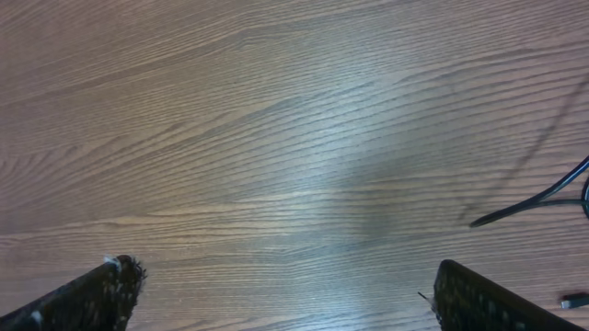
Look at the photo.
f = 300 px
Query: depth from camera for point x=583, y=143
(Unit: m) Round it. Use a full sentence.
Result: From the lens, point x=583, y=143 is about 0.32 m away.
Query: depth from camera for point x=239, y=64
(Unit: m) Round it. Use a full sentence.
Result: From the lens, point x=239, y=64 is about 0.39 m away.
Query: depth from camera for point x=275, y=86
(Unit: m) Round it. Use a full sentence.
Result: From the lens, point x=275, y=86 is about 0.39 m away.
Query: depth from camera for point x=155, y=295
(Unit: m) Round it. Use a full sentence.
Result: From the lens, point x=155, y=295 is about 0.44 m away.
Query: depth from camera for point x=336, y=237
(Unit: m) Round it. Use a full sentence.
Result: From the lens, point x=336, y=237 is about 0.38 m away.
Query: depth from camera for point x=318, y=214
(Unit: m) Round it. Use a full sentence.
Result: From the lens, point x=318, y=214 is about 0.38 m away.
